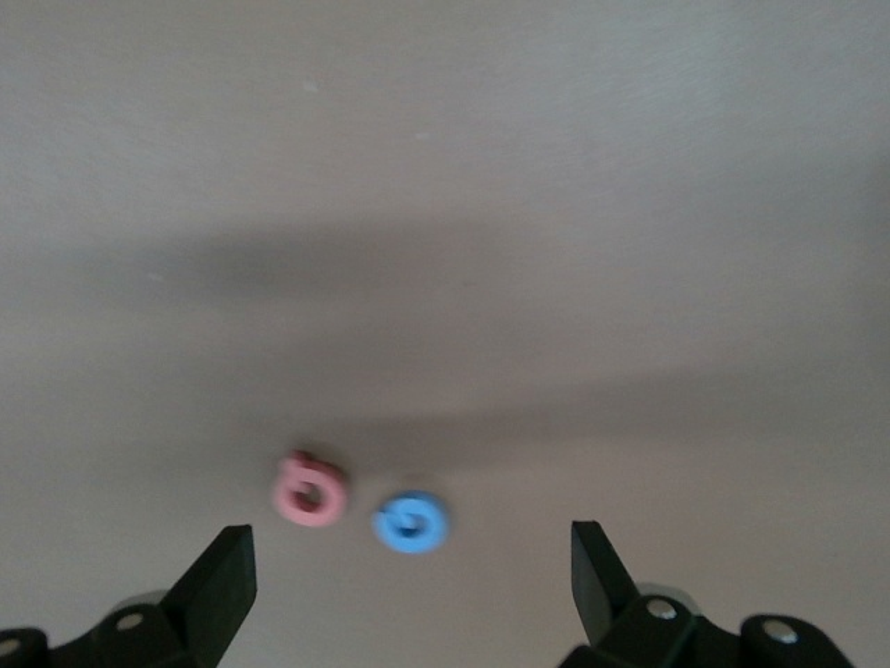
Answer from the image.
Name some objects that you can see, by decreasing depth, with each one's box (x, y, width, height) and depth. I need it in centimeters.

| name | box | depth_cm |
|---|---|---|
| blue ring | [373, 490, 76, 64] | 26.4 |
| pink ring | [273, 451, 75, 76] | 25.7 |

